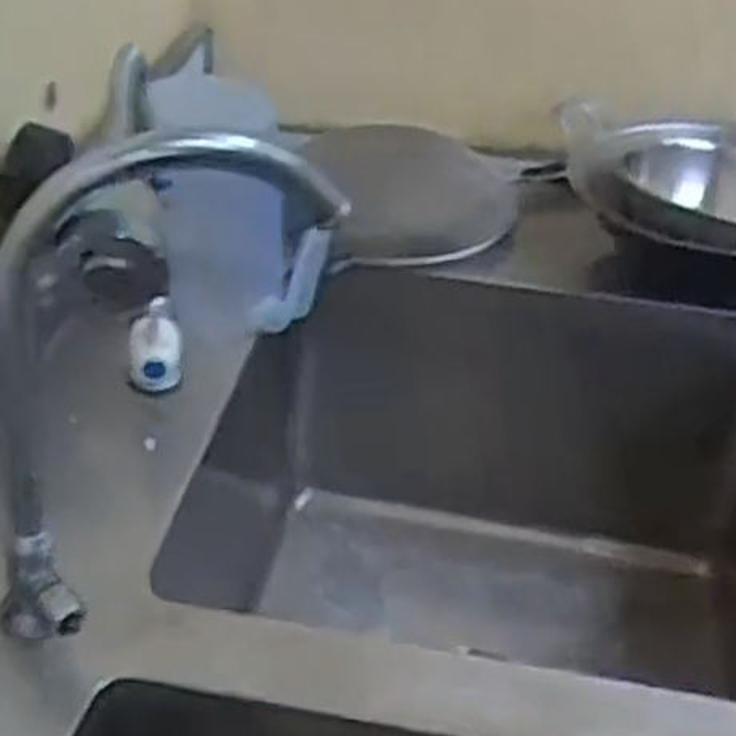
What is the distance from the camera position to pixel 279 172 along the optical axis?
0.490 meters

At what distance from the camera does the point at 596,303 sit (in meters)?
1.044

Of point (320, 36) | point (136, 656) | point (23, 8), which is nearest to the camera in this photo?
point (136, 656)

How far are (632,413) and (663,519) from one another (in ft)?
0.417

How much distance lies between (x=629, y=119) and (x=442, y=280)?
0.855 ft

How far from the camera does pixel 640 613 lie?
1099 millimetres

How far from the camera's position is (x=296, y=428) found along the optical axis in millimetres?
1145

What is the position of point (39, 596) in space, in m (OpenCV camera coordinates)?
(-0.183, 0.127, 0.618)

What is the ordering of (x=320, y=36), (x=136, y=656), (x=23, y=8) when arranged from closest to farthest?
(x=136, y=656) → (x=23, y=8) → (x=320, y=36)

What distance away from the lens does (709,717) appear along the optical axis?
2.088ft

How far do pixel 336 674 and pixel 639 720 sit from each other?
17.2 cm

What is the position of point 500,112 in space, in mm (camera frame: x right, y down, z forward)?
(138, -267, 1197)

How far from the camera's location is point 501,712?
63.9 cm

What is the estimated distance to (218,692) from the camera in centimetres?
64.0

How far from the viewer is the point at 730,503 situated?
1137 millimetres

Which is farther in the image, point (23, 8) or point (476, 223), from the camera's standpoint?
point (476, 223)

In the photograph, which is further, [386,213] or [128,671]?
[386,213]

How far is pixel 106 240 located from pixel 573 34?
0.668 metres

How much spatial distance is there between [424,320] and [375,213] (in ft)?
0.439

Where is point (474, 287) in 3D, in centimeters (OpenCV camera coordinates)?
(9.8, -7.4, 104.9)

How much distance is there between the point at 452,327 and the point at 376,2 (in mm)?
305

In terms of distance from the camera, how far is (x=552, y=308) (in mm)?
1051

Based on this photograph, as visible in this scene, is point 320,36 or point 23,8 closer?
point 23,8
